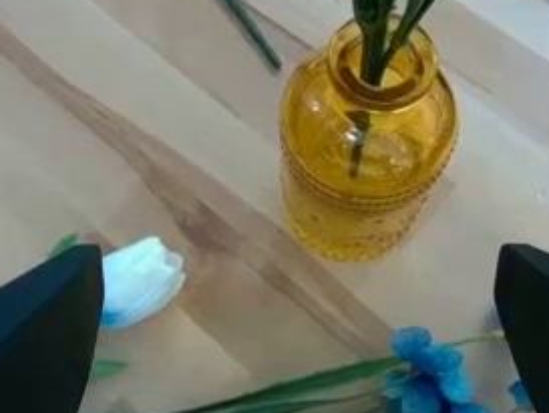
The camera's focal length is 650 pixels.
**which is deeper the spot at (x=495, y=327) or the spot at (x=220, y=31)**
The spot at (x=220, y=31), it's more distant.

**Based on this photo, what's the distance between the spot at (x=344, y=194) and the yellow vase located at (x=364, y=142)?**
~2.2 cm

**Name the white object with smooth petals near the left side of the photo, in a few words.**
a white artificial-looking tulip

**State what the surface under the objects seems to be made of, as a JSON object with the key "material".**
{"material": "wood"}

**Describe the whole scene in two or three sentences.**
An amber vase with green stems in it stands on a light wooden surface. A white flower lies between the dark gripper fingers on the left, and blue flowers with green stems lie near the bottom right. Part of another green stem is visible near the top.

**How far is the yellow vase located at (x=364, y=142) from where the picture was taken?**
Maybe 22.4 cm.

